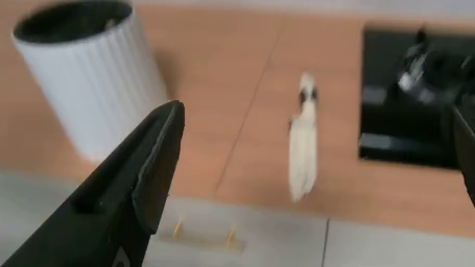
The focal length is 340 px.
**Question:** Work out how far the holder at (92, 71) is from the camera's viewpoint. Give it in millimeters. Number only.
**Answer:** 417

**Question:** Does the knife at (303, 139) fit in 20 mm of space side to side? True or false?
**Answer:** false

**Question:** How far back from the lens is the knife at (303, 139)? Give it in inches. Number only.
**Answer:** 21.0

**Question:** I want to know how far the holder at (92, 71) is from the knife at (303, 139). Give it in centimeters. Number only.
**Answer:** 30.0

